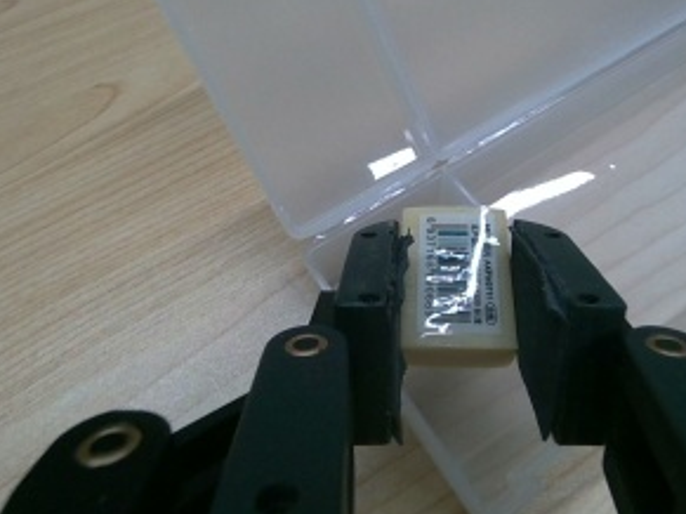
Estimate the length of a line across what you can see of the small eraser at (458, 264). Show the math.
Physical span ≈ 2.9 cm
Edges: (458, 208), (458, 366)
Apparent span = 366 − 208 = 158 px
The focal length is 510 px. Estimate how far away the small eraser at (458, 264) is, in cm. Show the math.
Depth = focal length × physical span ÷ apparent span = 510 × 2.9 ÷ 158 = 9.4 cm
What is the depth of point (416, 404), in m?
0.12
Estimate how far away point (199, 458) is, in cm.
6.4
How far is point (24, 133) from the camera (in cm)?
16.2
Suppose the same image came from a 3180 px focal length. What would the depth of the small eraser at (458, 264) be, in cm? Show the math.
Depth = focal length × physical span ÷ apparent span = 3180 × 2.9 ÷ 158 = 58.4 cm
